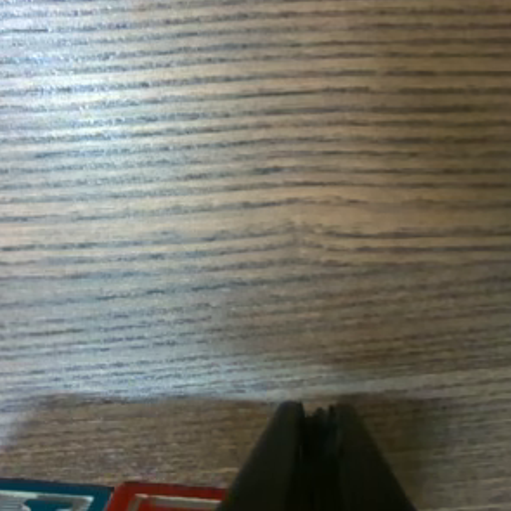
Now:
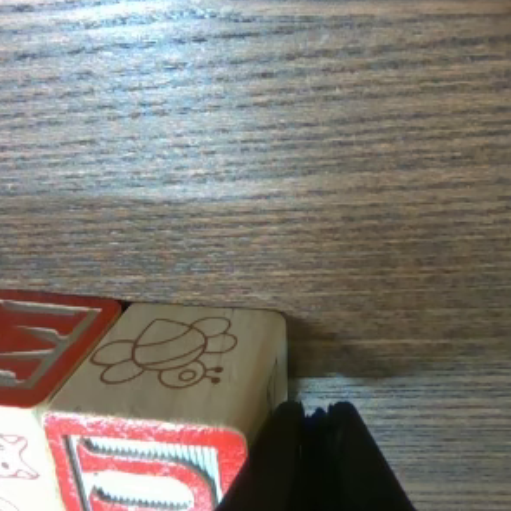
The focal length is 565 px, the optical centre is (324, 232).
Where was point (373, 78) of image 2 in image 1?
[437, 305]
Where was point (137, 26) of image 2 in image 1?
[253, 270]
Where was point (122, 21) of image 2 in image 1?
[240, 266]
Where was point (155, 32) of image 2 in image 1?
[267, 273]
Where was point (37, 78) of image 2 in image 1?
[162, 309]
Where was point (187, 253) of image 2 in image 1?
hidden
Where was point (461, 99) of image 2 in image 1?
[502, 318]
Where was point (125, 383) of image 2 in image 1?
out of view
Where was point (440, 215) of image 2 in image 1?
[488, 404]
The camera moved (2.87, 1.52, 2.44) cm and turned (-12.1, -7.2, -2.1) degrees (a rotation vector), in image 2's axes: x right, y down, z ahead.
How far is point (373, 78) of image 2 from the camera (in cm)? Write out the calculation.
Same point in image 1: (437, 305)
Lens distortion: small
With the camera's turn undone = (437, 305) rotated by (12.1, 7.2, 2.1) degrees = (512, 191)
Disparity in x = 512 - 373 = 139 px
Pixels from centre = 512 - 324 = 188 px
Depth = (focal length × move right - pixels from centre × move ahead) / disparity = (565 × 2.87 - 188 × 2.44) / 139 = (1621.55 - 458.72) / 139 = 1162.83 / 139 = 8.4 cm
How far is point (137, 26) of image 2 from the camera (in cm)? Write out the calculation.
Same point in image 1: (253, 270)
Lens distortion: small
With the camera's turn undone = (253, 270) rotated by (12.1, 7.2, 2.1) degrees = (325, 149)
Disparity in x = 325 - 137 = 188 px
Pixels from centre = 325 - 324 = 1 px
Depth = (focal length × move right - pixels from centre × move ahead) / disparity = (565 × 2.87 - 1 × 2.44) / 188 = (1621.55 - 2.44) / 188 = 1619.11 / 188 = 8.6 cm
